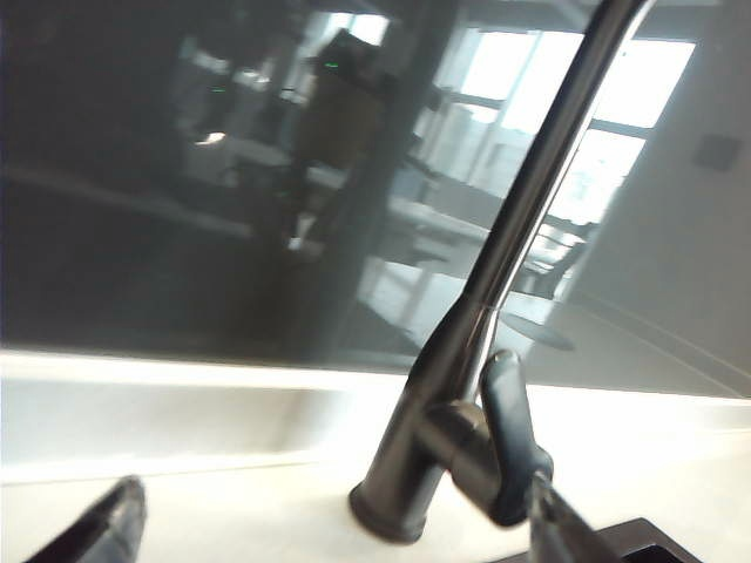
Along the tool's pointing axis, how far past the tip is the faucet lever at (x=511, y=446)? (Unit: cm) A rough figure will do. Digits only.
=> 11
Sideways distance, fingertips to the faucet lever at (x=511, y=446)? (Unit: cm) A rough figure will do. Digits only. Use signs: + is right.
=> +6
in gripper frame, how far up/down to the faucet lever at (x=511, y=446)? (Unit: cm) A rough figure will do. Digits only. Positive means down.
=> +10
